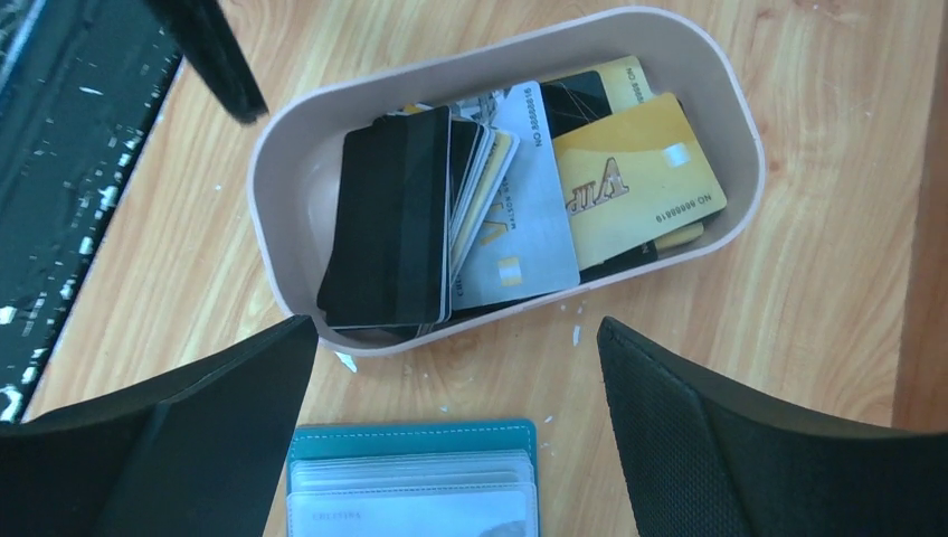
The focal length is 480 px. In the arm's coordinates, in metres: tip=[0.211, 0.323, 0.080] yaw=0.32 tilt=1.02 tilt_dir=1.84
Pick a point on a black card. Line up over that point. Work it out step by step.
Black card: at (384, 290)
Spot straight below the gripper: (448, 330)
Gap right in the picture ≈ -0.024 m
Gap up in the picture ≈ 0.014 m
Picture right, in the arm's axes = (cos(yaw), sin(yaw)) = (cos(0.32), sin(0.32)) = (0.949, 0.315)
Picture up, in the arm's axes = (-sin(yaw), cos(yaw)) = (-0.315, 0.949)
Move = gap right * picture right + gap up * picture up = -0.024 * (0.949, 0.315) + 0.014 * (-0.315, 0.949) = (-0.027, 0.006) m
Goal = tip + move = (0.211, 0.323) + (-0.027, 0.006) = (0.184, 0.329) m
Distance to move = sqrt((-0.027)^2 + 0.006^2) = 0.028 m
Already lined up (within 0.02 m)? 0.028 >= 0.02, so no
